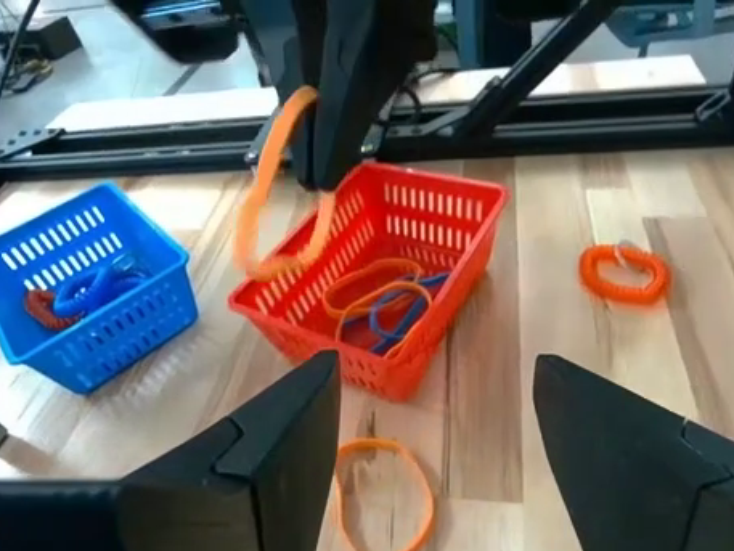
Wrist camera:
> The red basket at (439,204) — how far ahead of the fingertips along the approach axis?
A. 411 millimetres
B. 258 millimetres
B.
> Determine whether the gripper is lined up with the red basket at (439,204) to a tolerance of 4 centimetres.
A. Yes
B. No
A.
